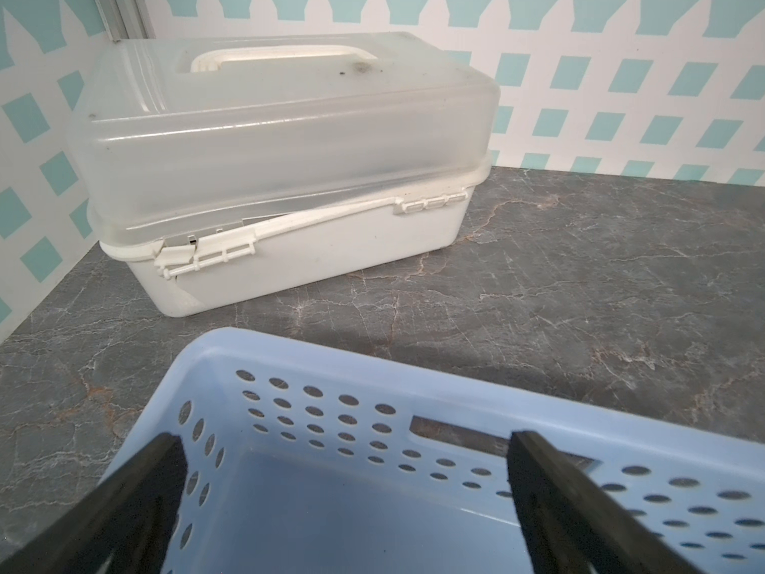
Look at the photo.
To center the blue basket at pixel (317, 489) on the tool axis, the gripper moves 1.2 centimeters left and 8.8 centimeters down.
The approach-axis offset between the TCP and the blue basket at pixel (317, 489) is 4.4 centimeters.
